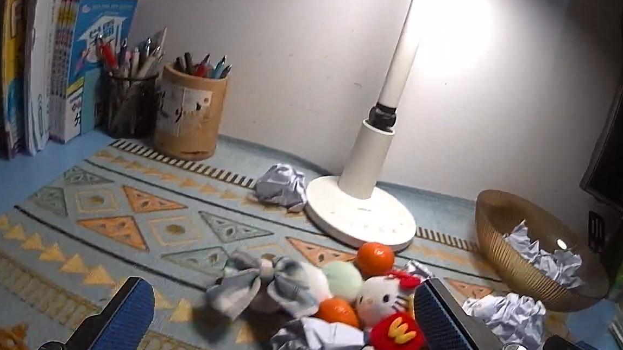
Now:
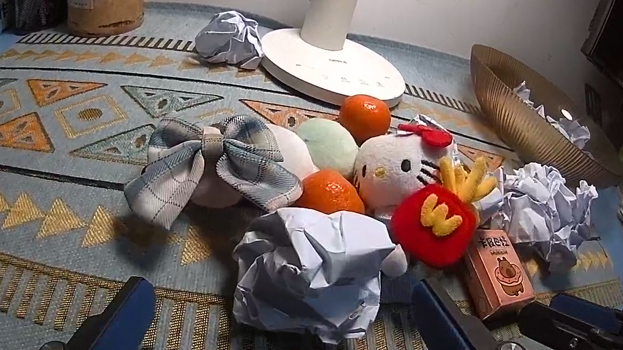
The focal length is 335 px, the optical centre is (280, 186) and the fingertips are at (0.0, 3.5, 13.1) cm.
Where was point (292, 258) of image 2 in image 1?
[304, 343]
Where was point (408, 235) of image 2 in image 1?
[379, 341]
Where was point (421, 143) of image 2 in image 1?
[399, 285]
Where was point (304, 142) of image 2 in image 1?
[326, 277]
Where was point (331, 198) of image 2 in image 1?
[336, 315]
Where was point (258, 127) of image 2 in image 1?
[296, 266]
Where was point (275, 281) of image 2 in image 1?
out of view
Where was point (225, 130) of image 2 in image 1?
[275, 265]
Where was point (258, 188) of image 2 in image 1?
[291, 304]
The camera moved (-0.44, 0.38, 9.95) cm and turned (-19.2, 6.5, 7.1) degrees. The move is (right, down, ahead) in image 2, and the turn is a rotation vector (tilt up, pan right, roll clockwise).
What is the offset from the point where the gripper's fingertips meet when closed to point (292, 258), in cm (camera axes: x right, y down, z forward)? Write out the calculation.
Match in image 1: (304, 343)
Lens distortion: too large to triangulate
Depth: about 10.7 cm
Right of the camera = (x - centre x) * depth / focal length = (292 - 280) * 10.7 / 335 = 0.4 cm
Down from the camera = (y - centre y) * depth / focal length = (258 - 186) * 10.7 / 335 = 2.3 cm
Offset = (right, down, depth) - fingertips = (0.4, 2.3, 10.7) - (0.0, 3.5, 13.1) = (0.4, -1.2, -2.4) cm
Would closing now pinch that exact spot? maybe
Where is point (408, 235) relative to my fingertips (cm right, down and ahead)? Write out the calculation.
Match in image 1: (379, 341)
Lens distortion: too large to triangulate
Depth: about 14.1 cm
Right of the camera: about 5.7 cm
Down from the camera: about 2.2 cm
Offset = (right, down, depth) - fingertips = (5.7, 2.2, 14.1) - (0.0, 3.5, 13.1) = (5.7, -1.3, 1.0) cm
Would closing now pinch that exact spot? no
